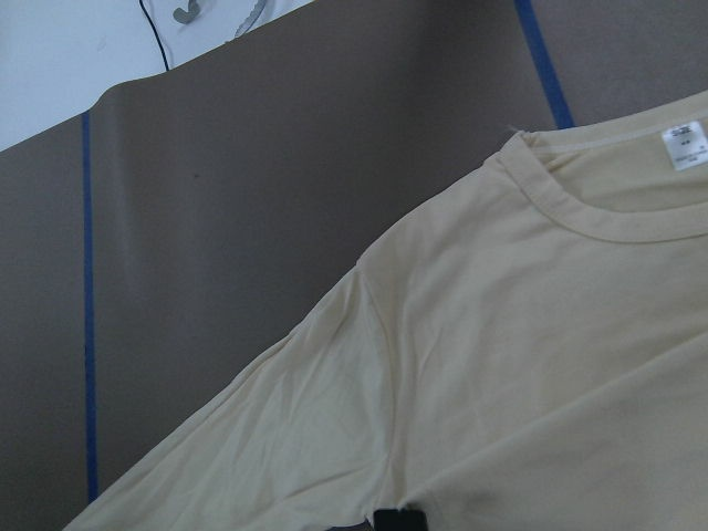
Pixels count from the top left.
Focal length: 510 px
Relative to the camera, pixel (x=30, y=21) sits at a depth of 0.737 metres.
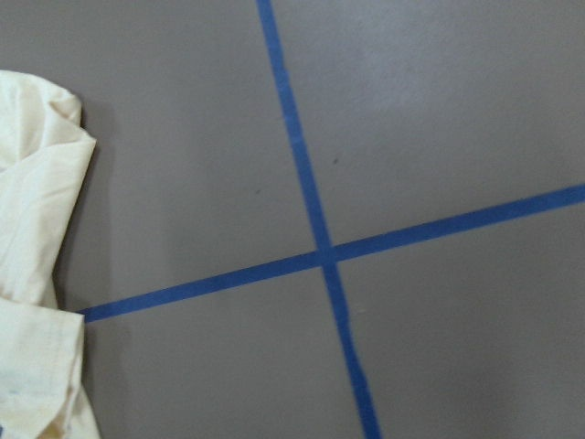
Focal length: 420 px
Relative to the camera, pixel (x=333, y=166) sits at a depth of 0.268 metres.
